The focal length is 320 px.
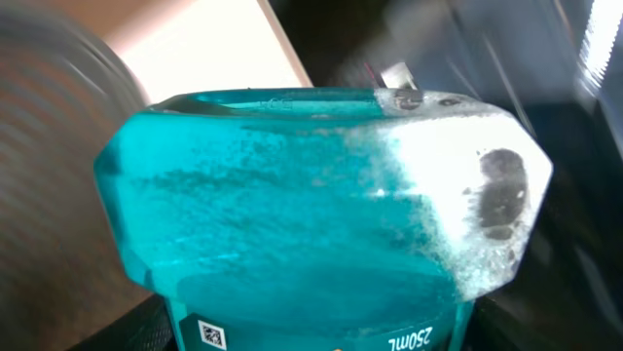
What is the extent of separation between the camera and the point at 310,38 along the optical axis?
615 millimetres

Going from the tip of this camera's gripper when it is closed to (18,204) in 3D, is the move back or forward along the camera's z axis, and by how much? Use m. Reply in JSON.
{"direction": "forward", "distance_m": 0.231}

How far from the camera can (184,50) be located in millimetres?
603

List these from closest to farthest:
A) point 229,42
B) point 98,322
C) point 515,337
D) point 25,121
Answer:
point 515,337
point 25,121
point 98,322
point 229,42

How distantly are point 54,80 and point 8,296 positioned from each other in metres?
0.23

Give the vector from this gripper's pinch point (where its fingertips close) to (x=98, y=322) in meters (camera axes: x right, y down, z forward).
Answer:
(-0.246, 0.133, 0.262)

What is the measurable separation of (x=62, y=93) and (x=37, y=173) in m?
0.10

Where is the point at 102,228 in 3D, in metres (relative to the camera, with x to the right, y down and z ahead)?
(-0.225, 0.055, 0.333)

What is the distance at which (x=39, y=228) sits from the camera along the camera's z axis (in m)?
0.33

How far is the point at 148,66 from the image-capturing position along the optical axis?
617 mm

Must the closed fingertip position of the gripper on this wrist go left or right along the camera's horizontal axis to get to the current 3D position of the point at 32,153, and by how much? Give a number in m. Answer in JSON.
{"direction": "left", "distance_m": 0.291}

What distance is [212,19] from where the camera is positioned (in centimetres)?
58.5

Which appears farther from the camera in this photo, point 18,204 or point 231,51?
point 231,51

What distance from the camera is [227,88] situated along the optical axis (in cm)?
60.6

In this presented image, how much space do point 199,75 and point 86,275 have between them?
15.90 inches

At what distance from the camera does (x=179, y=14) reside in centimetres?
59.1

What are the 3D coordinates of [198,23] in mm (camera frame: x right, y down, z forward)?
(-218, -286, 590)

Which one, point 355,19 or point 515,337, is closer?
point 515,337

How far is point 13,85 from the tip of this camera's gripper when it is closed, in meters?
0.35

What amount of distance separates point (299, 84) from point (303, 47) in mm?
84

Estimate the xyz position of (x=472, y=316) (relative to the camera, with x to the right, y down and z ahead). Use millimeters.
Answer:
(34, 30, 67)

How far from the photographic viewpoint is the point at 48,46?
10.45 inches

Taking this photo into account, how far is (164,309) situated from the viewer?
7.0 cm

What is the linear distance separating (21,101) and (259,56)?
0.37 meters

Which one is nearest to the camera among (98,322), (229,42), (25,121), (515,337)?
(515,337)

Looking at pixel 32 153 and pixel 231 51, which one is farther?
pixel 231 51

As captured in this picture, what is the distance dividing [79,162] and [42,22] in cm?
13.1
